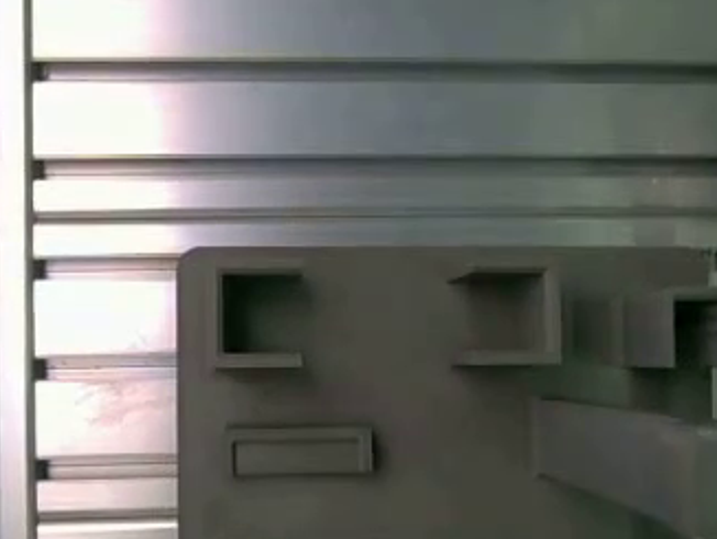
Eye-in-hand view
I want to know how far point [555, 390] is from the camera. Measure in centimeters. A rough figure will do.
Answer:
35 cm.
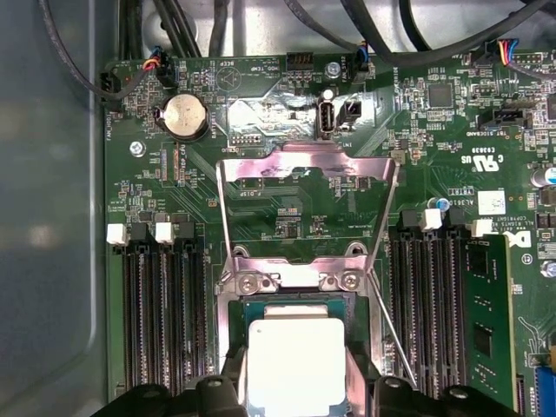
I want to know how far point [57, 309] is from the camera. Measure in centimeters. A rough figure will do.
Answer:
13 cm.
